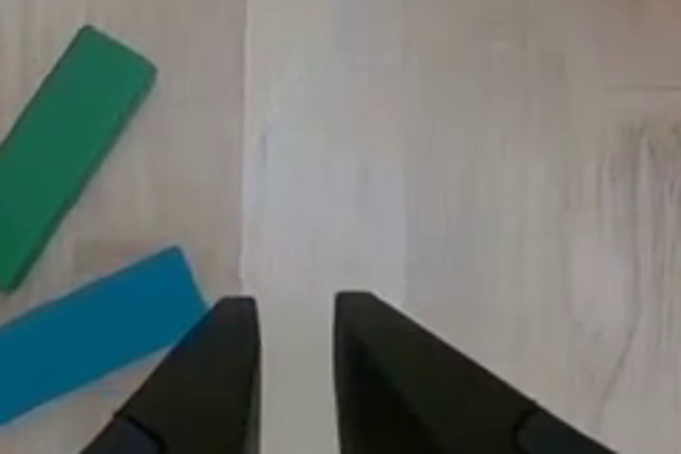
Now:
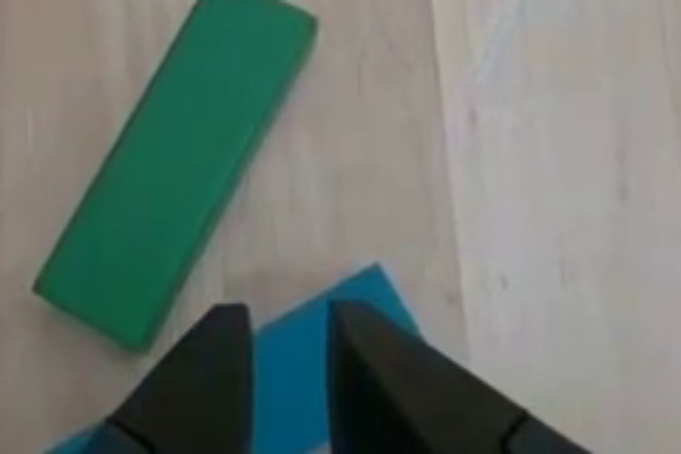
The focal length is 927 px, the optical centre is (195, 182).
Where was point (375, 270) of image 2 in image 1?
[176, 249]
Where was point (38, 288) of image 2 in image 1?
out of view
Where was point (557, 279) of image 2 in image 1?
[306, 263]
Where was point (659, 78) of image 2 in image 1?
[397, 127]
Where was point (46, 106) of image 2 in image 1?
out of view
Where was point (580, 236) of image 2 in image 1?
[326, 235]
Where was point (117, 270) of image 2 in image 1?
out of view
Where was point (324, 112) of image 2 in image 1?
[158, 130]
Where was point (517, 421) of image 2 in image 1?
on the gripper
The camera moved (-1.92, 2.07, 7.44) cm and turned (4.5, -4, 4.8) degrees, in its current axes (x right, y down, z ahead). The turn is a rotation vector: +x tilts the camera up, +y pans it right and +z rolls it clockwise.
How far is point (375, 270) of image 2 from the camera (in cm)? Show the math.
Same point in image 1: (176, 249)
Lens distortion: small
Corrected for the turn = (176, 249) rotated by (-4.5, 4, -4.8) degrees = (250, 321)
Disparity in x = 250 - 375 = -125 px
Pixels from centre = 250 - 195 = 55 px
Depth = (focal length · move right - pixels from centre · move ahead) / disparity = (927 · (-1.92) - 55 · 7.44) / (-125) = (-1779.84 - 409.2) / (-125) = -2189.04 / (-125) = 17.5 cm
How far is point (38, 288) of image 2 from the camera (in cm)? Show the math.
Same point in image 1: out of view, so can't triangulate
Depth ≈ 17.6 cm
